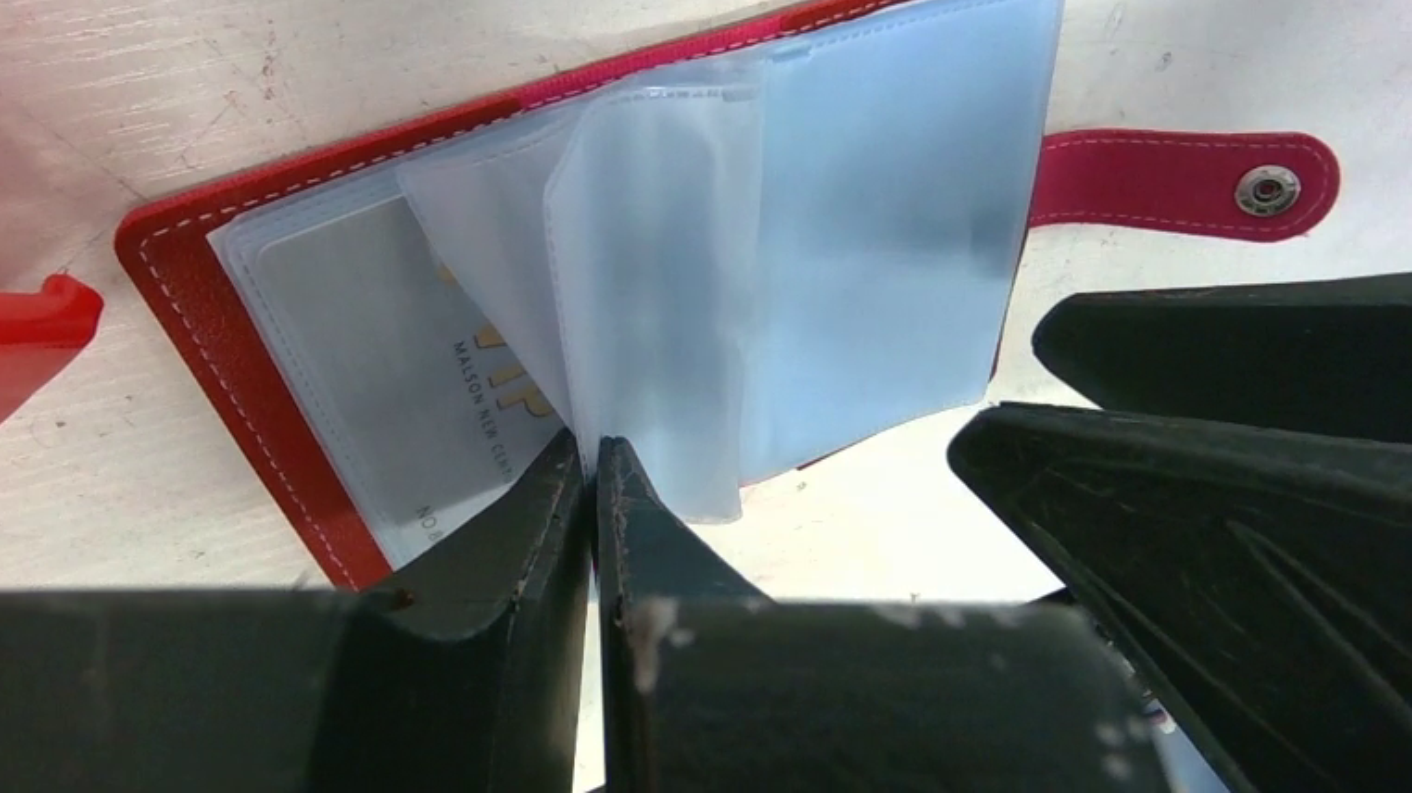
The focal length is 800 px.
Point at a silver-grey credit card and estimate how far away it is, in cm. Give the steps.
Location: (386, 351)
Edges: (299, 405), (469, 300)
Size in the image = sqrt((469 - 299)**2 + (405 - 300)**2) = 200 px
Physical size ~ 3.2 cm
Distance from the camera = focal length * physical size / size in the image = 800 * 3.2 / 200 = 12.8 cm
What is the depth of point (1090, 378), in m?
0.15
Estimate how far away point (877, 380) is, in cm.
17.6
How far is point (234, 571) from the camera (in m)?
0.15
